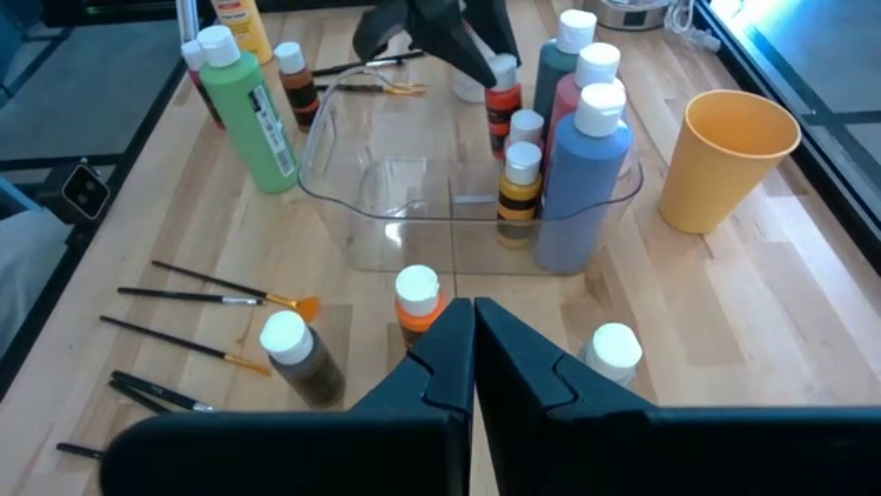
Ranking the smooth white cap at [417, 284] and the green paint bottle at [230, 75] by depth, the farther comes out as the green paint bottle.
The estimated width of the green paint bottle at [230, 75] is 4.5 cm.
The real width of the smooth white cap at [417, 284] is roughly 2.7 cm.
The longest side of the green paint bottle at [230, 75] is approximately 16.1 cm.
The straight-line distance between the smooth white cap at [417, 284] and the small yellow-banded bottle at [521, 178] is 12.9 cm.
